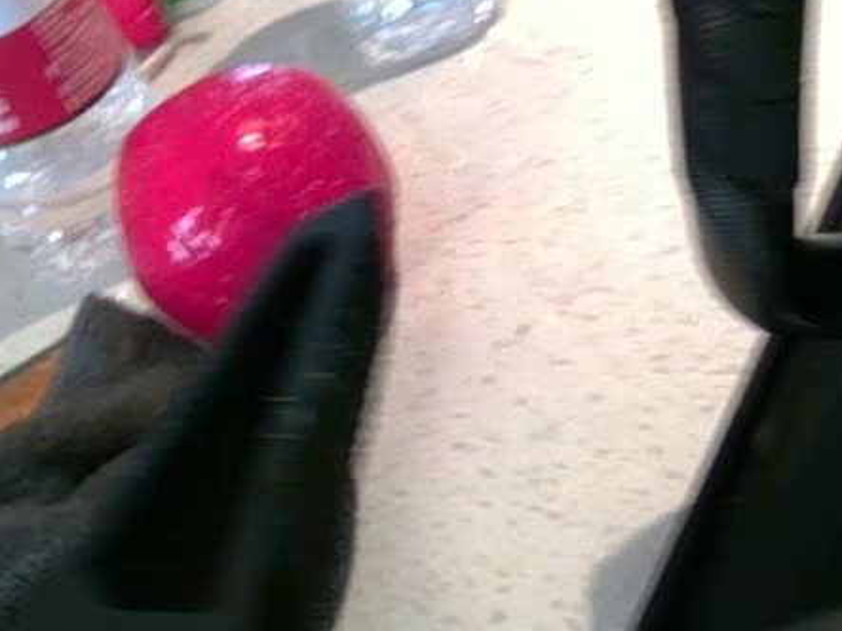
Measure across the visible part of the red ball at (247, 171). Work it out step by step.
Real size ~ 7.4 cm
Endpoints: (132, 268), (340, 94)
Apparent size = sqrt((340 - 132)**2 + (268 - 94)**2) = 271 px
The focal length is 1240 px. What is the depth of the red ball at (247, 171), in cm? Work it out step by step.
Depth = focal length * real size / apparent size = 1240 * 7.4 / 271 = 33.9 cm
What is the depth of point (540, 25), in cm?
46.1
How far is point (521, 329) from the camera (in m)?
0.356
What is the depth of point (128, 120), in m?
0.383
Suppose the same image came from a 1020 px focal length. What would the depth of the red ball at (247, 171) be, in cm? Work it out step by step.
Depth = focal length * real size / apparent size = 1020 * 7.4 / 271 = 27.9 cm
